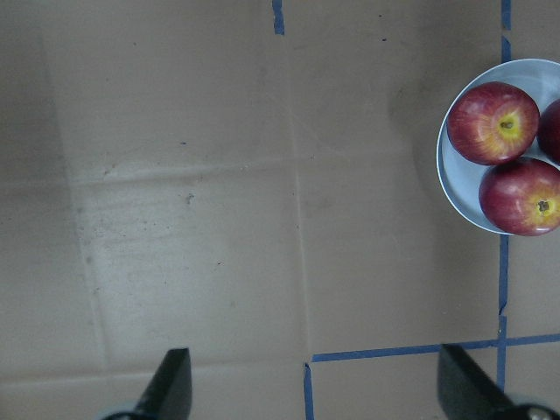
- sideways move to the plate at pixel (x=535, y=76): 10.0 inches to the right
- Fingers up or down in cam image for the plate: Up
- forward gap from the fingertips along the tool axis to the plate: 11.2 inches
